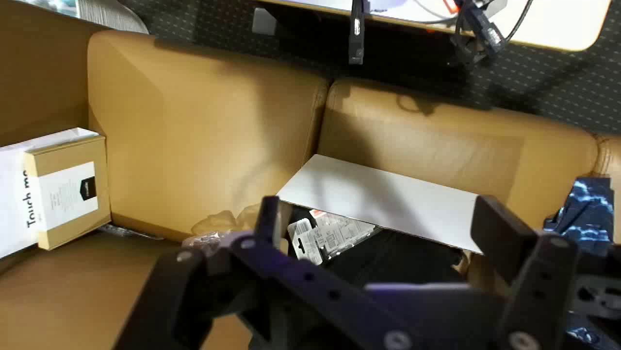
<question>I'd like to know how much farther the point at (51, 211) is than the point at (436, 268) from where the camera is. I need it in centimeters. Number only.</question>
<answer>19.9</answer>
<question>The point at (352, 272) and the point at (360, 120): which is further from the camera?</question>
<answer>point at (360, 120)</answer>
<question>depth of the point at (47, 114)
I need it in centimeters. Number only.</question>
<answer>79.5</answer>
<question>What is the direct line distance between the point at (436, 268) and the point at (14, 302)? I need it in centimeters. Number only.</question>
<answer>80.3</answer>
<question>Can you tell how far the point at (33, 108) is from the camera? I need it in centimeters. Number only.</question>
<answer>75.6</answer>
